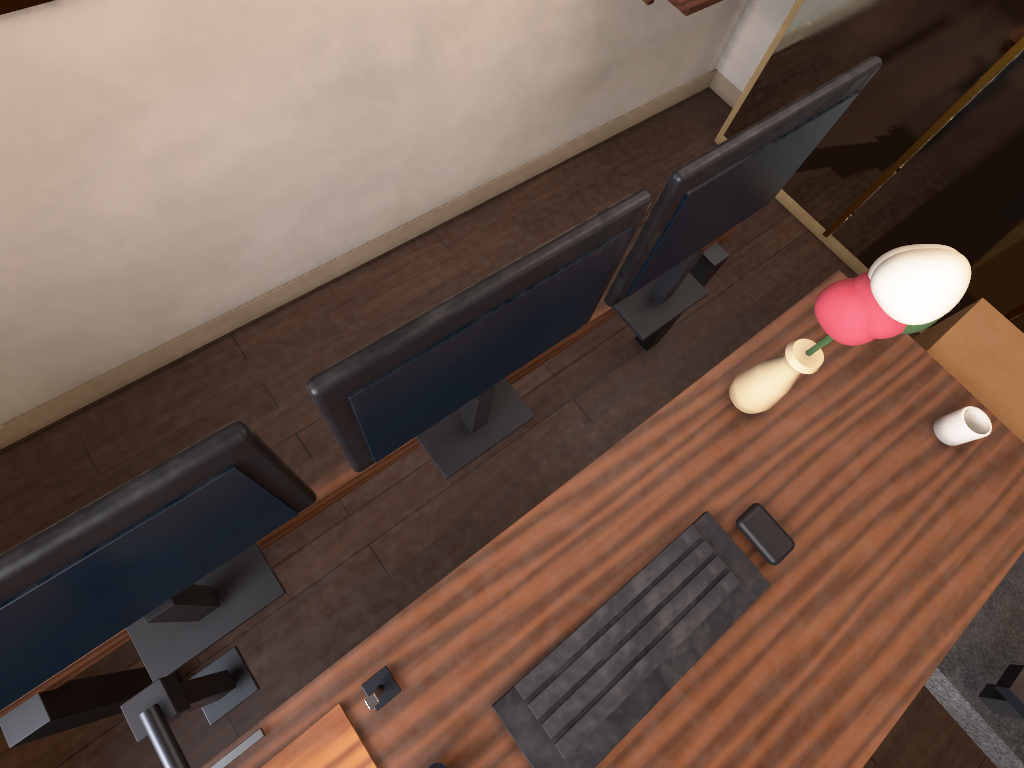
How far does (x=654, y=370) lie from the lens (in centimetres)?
240.6

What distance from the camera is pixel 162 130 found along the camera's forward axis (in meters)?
1.426

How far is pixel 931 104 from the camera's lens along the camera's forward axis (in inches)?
84.36

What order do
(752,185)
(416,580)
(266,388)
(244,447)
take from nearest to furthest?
(244,447) < (752,185) < (416,580) < (266,388)

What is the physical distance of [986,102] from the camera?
6.586 feet

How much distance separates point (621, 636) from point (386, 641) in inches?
20.34

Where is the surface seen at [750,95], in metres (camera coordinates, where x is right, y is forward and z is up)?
(1.202, 2.710, 1.454)

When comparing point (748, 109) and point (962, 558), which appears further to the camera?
point (748, 109)

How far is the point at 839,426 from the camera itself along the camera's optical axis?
1.514 meters

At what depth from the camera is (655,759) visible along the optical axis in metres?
1.138

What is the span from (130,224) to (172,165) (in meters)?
0.228

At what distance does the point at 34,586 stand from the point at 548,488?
1690mm

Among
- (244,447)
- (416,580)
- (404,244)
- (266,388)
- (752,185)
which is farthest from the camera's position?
(404,244)

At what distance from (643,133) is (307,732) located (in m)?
3.055

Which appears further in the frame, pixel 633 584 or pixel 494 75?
pixel 494 75

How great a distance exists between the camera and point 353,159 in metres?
1.925

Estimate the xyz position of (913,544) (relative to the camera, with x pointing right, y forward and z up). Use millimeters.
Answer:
(1048, 1404, -419)

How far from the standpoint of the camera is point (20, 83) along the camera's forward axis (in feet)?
3.807

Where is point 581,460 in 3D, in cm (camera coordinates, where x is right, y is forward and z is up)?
(28.4, 219.7, -31.3)

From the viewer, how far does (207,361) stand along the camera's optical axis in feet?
7.076

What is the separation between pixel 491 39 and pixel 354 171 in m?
0.670

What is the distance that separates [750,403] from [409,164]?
1.554 meters
